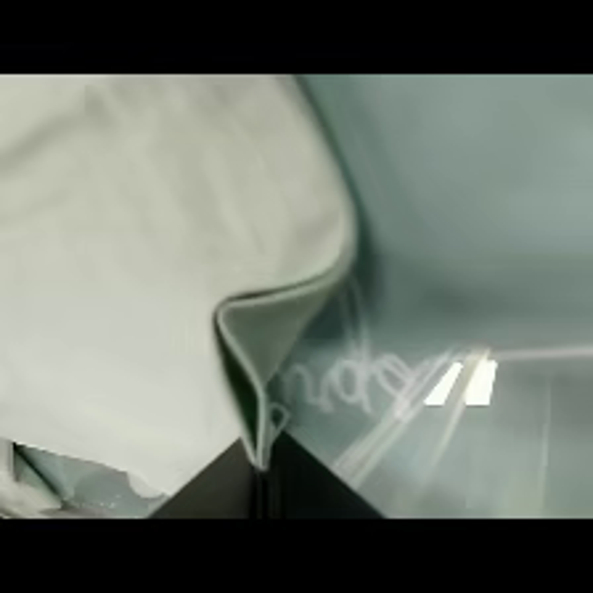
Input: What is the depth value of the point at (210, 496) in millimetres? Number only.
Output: 141
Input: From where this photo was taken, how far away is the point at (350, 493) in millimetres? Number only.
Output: 144
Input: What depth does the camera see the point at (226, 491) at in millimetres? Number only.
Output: 144
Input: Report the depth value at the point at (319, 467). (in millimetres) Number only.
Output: 161
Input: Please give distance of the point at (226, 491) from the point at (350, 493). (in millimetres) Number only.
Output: 29
